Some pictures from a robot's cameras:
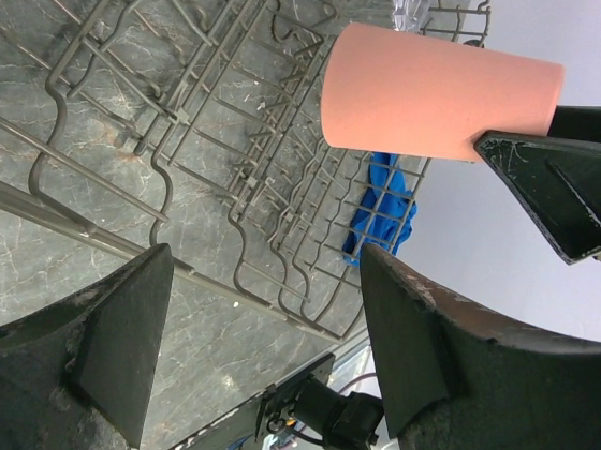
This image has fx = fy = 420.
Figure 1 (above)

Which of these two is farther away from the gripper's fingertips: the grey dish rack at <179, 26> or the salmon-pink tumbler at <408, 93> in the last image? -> the grey dish rack
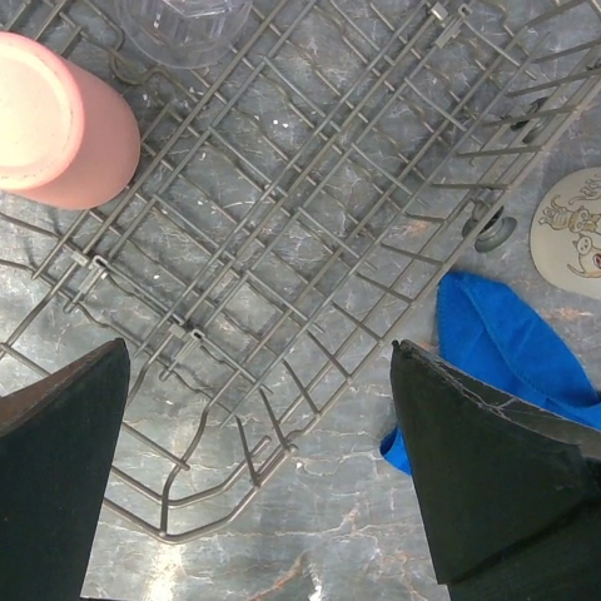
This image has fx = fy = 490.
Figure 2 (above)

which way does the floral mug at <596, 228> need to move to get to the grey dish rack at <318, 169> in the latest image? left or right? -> left
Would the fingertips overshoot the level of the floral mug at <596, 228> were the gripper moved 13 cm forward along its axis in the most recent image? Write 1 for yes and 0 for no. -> 0
